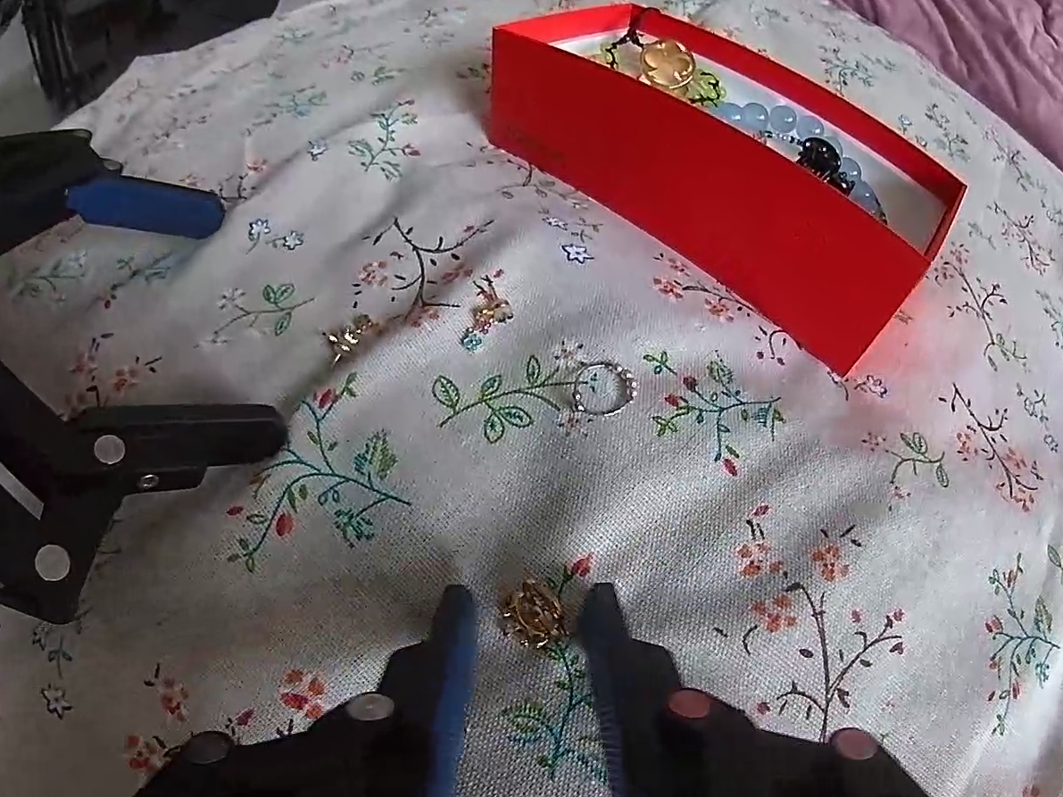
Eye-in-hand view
To fit around the small bronze-coloured charm near (532,615), the fingers should spread 0.014 m.
The camera depth at the red box near (671,168) is 0.162 m.
The depth of the small bronze-coloured charm near (532,615) is 0.121 m.
